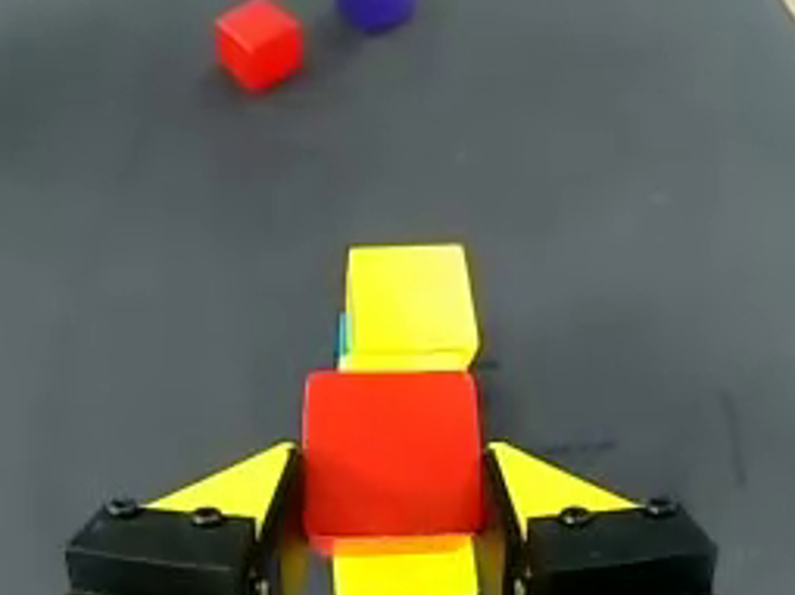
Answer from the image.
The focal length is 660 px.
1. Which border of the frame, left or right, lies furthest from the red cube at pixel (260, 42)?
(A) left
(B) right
B
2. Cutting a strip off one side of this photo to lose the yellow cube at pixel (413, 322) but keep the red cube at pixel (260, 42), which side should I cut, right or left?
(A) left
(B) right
B
